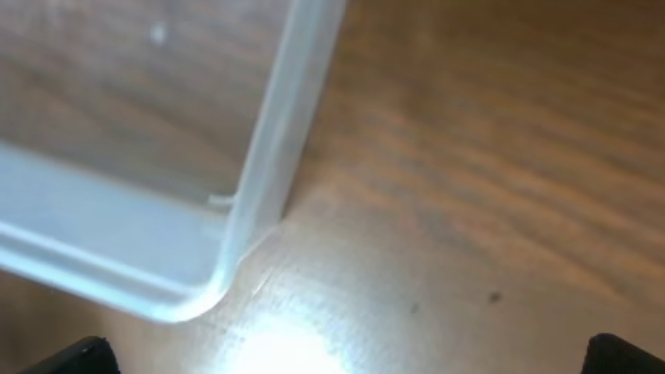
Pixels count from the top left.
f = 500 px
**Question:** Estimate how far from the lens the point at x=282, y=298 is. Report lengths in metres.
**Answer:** 0.247 metres

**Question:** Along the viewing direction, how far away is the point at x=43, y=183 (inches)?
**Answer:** 10.0 inches

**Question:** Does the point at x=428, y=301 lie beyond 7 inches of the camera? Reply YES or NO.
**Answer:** YES

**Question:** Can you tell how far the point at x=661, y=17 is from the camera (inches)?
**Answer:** 8.3 inches

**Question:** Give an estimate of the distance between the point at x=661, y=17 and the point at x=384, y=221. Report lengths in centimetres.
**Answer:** 15.0 centimetres

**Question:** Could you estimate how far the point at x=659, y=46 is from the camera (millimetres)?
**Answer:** 212 millimetres

